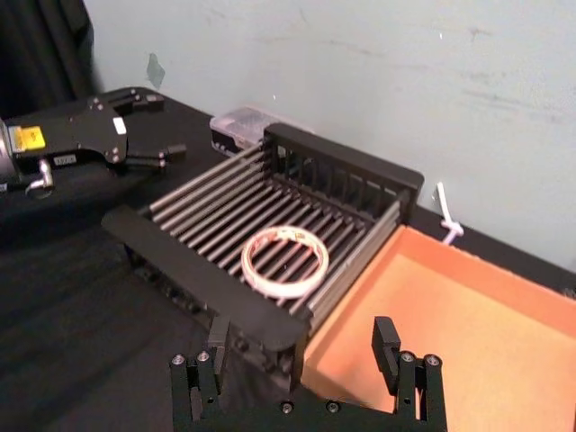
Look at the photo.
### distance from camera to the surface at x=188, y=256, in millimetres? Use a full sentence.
The surface at x=188, y=256 appears at a camera distance of 288 mm.

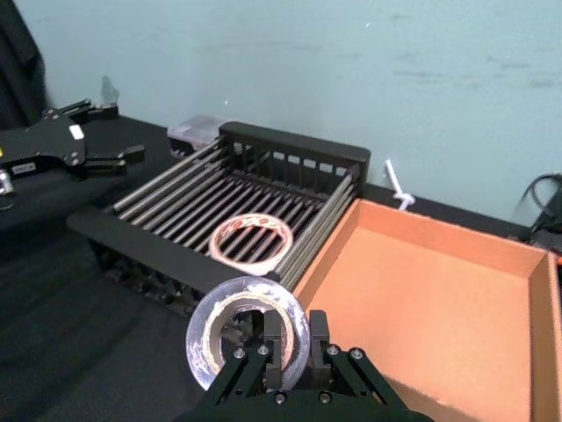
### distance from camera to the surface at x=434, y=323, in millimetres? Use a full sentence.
The surface at x=434, y=323 appears at a camera distance of 323 mm.

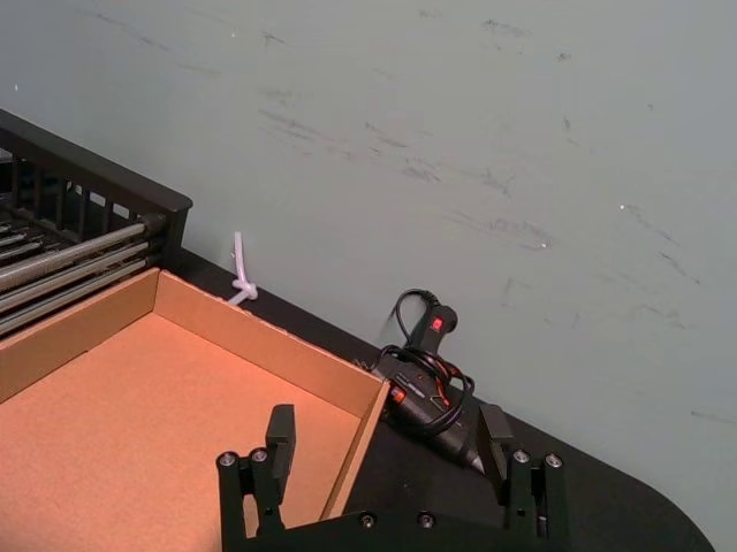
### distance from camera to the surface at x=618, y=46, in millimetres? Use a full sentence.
The surface at x=618, y=46 appears at a camera distance of 330 mm.

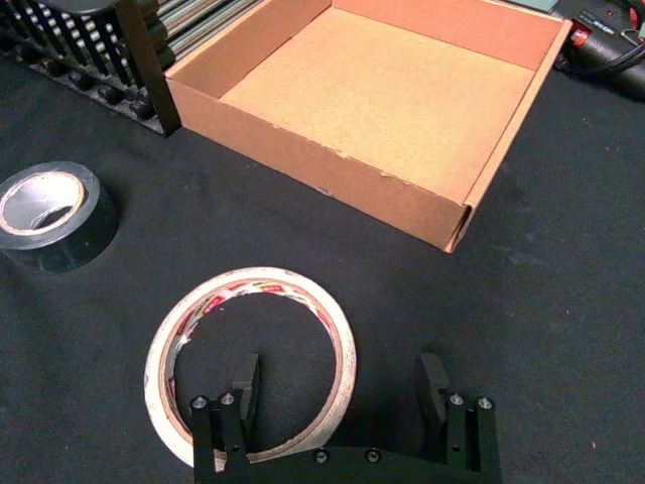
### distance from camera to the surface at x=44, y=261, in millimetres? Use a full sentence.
The surface at x=44, y=261 appears at a camera distance of 200 mm.

